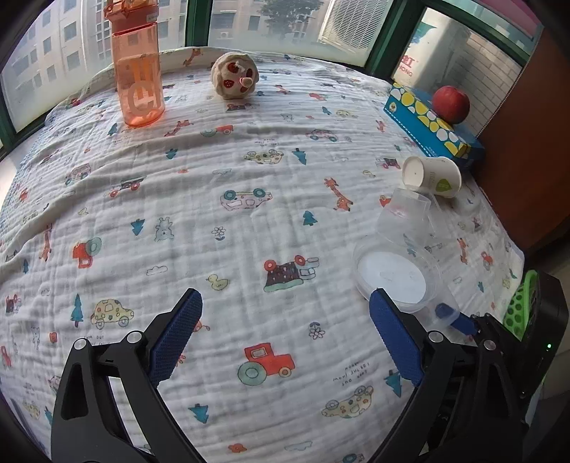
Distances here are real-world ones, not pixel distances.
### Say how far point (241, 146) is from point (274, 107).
It's about 5.0 inches.

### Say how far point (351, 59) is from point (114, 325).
It's about 35.1 inches.

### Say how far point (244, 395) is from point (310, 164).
It's about 10.4 inches.

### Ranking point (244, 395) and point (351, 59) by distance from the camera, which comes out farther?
Point (351, 59) is further away.

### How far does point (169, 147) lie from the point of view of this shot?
About 9.5 inches from the camera.

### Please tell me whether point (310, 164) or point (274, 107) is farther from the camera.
Point (274, 107), by depth.

